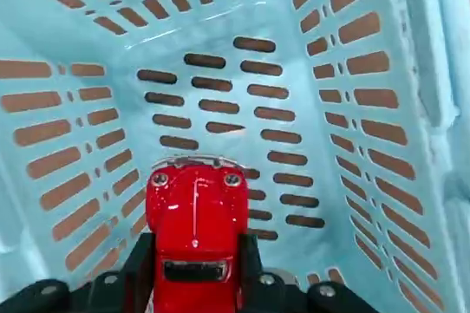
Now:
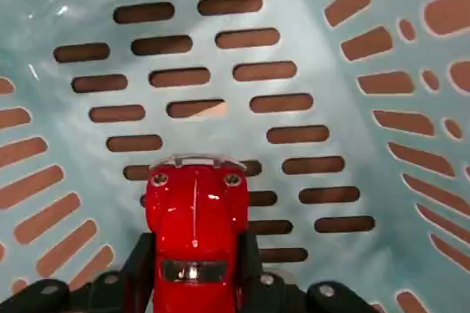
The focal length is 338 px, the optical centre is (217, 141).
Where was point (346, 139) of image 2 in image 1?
[317, 167]
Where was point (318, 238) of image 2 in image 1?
[287, 227]
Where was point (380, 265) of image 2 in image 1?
[322, 251]
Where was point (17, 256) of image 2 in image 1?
[114, 201]
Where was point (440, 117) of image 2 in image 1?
[363, 169]
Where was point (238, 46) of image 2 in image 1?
[261, 95]
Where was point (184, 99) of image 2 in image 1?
[219, 121]
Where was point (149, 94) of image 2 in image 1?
[196, 113]
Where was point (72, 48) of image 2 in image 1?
[150, 72]
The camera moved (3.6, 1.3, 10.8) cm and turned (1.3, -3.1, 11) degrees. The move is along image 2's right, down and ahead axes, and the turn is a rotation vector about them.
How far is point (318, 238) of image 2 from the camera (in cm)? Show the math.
Match in image 1: (287, 227)
Lens distortion: small
With the camera's turn undone = (287, 227) rotated by (-1.3, 3.1, -11) degrees = (323, 219)
Shift in y = 219 - 238 = -19 px
Pixels from centre = 219 - 141 = 78 px
Depth = (focal length * move down - pixels from centre * move ahead) / shift = (338 * 1.3 - 78 * 10.8) / (-19) = (439.4 - 842.4) / (-19) = -403 / (-19) = 21.2 cm
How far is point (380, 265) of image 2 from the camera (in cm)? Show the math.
Match in image 1: (322, 251)
Lens distortion: small
With the camera's turn undone = (322, 251) rotated by (-1.3, 3.1, -11) degrees = (364, 237)
Shift in y = 237 - 265 = -28 px
Pixels from centre = 237 - 141 = 96 px
Depth = (focal length * move down - pixels from centre * move ahead) / shift = (338 * 1.3 - 96 * 10.8) / (-28) = (439.4 - 1036.8) / (-28) = -597.4 / (-28) = 21.3 cm
